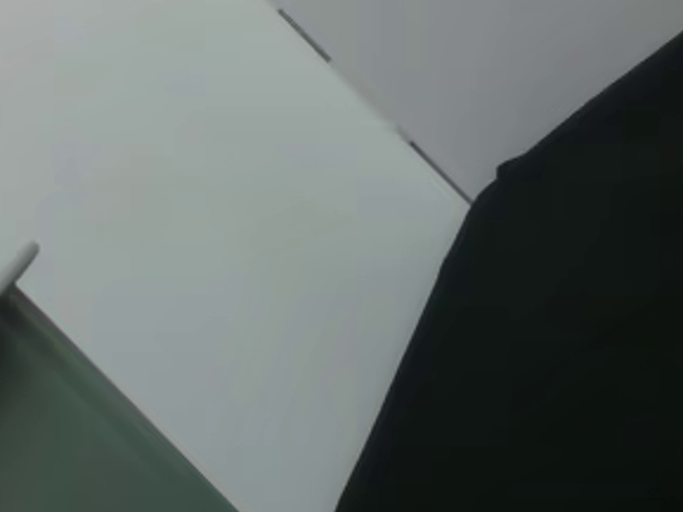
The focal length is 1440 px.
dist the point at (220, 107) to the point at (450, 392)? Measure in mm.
It comes to 197 mm.
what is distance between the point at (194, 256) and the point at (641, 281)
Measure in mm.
~201 mm
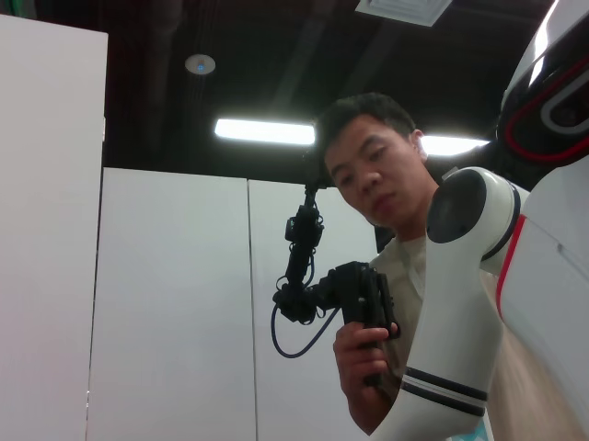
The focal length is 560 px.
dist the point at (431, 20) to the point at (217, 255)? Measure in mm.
It comes to 2411 mm.
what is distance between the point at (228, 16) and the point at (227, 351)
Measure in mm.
~2397 mm
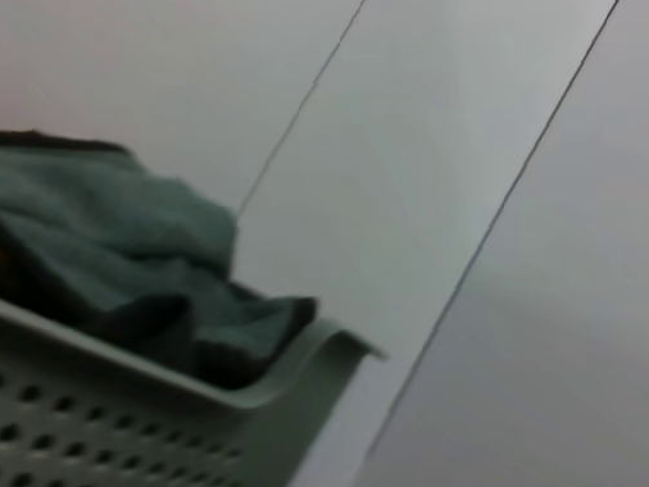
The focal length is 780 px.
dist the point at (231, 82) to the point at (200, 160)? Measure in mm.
It comes to 57 mm.
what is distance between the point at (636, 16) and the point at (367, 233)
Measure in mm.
~496 mm
